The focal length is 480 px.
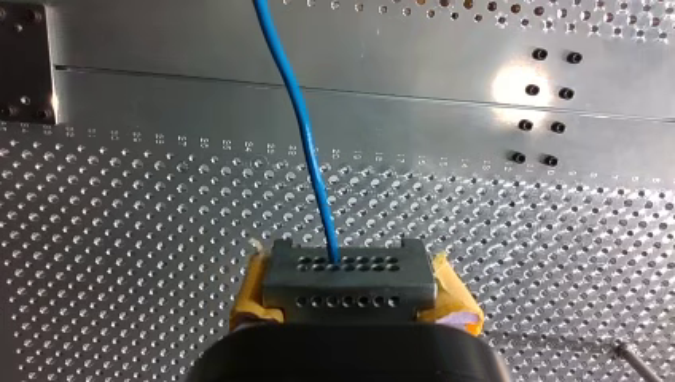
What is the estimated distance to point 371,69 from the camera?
0.417 meters

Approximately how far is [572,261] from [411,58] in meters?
0.255

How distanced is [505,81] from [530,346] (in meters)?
0.275

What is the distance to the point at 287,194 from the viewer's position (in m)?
0.455

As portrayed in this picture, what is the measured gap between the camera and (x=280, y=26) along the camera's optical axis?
15.99 inches

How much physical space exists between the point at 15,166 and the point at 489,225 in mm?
446

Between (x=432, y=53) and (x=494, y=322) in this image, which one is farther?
(x=494, y=322)

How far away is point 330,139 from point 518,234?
205mm

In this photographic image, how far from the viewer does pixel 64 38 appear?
40.8 cm

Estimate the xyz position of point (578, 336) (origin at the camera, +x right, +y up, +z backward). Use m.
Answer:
(0.248, -0.137, -0.500)

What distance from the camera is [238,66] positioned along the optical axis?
16.38 inches

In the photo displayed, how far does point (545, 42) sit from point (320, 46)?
0.192 m

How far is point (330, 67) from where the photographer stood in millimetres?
417

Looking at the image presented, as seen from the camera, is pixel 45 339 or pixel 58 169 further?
pixel 45 339

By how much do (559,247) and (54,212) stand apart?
485 millimetres

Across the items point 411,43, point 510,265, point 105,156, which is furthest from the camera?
point 510,265

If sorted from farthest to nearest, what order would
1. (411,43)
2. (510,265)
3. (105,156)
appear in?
1. (510,265)
2. (105,156)
3. (411,43)

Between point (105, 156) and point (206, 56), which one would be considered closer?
point (206, 56)

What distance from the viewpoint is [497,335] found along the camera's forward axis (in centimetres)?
49.9

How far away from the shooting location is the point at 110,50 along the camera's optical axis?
0.411 metres

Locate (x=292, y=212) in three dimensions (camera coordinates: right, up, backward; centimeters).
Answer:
(-4.5, -0.8, -45.7)

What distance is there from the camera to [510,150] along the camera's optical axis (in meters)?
0.440

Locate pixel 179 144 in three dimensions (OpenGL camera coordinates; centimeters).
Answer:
(-14.6, 5.5, -43.7)
